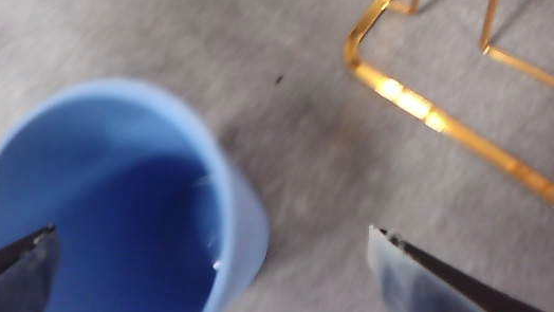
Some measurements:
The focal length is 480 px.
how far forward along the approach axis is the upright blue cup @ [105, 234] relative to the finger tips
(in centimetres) 5.0 cm ahead.
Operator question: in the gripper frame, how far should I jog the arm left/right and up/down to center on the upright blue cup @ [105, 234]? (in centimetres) It's 4.7 cm left and 2.9 cm down.
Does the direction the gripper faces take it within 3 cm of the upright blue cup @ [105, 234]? No
